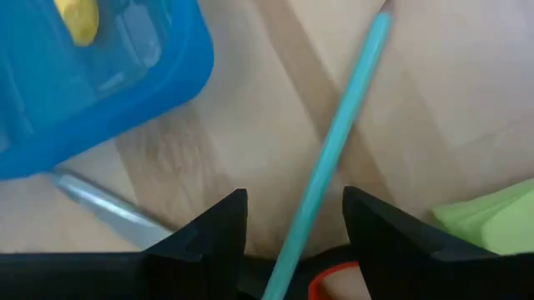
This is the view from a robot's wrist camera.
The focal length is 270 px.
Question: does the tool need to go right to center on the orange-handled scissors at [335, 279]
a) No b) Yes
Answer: b)

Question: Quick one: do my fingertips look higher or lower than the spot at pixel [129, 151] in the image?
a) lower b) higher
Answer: a)

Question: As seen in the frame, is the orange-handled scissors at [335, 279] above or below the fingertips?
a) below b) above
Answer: a)

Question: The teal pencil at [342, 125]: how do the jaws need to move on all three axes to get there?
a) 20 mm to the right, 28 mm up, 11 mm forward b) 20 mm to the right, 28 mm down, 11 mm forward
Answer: a)

